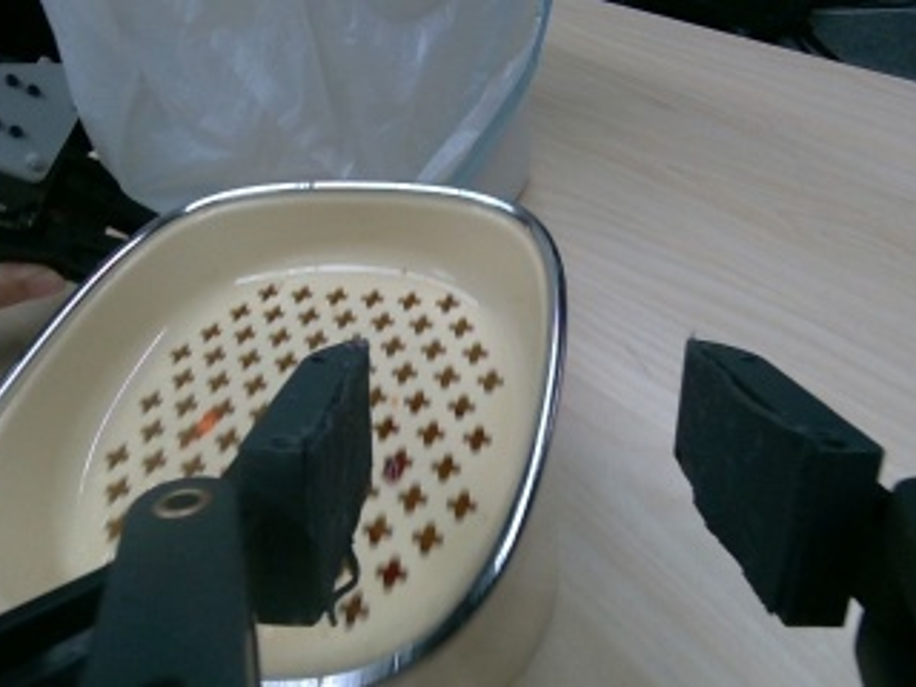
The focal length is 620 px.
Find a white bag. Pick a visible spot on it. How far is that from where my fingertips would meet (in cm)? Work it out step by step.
Where the fingertips would meet: at (520, 379), depth ≈ 11.2 cm
White bag: at (239, 93), depth ≈ 22.8 cm
Forward = object depth - fingertip depth = 22.8 - 11.2 = 11.6 cm
Right of the fingertips ≈ -9.4 cm
Down from the fingertips ≈ -9.8 cm
Distance = √(forward² + right² + down²) = √(11.6² + (-9.4)² + (-9.8)²) = 17.9 cm
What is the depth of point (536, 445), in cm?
13.0
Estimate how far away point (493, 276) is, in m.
0.18
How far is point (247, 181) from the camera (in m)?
0.26
